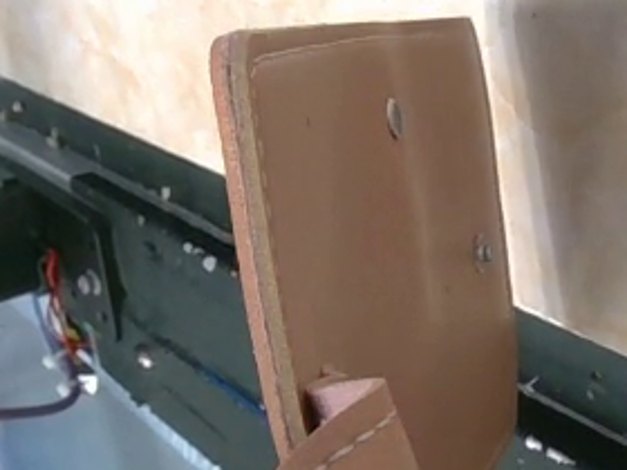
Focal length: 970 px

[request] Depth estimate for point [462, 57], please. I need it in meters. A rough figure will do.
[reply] 0.21
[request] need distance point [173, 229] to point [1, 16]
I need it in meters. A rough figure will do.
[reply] 0.18
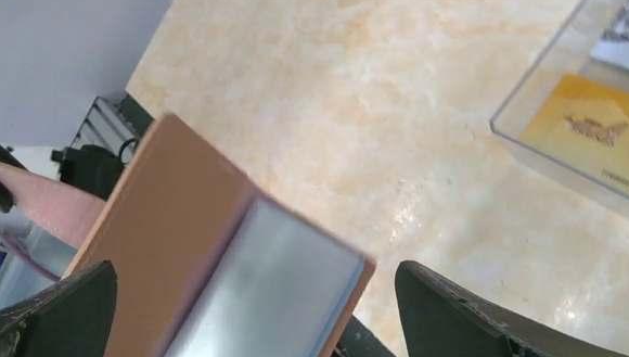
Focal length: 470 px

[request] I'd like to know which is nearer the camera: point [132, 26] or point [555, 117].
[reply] point [555, 117]
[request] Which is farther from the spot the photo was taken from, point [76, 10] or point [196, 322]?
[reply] point [76, 10]
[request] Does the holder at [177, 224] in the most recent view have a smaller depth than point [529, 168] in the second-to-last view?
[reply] Yes
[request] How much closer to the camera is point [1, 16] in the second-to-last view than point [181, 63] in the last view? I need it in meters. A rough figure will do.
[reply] 0.11
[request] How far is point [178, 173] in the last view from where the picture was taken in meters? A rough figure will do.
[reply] 0.18
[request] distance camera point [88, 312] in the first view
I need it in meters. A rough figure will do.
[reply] 0.53
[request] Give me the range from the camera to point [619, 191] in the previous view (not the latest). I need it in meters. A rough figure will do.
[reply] 0.22
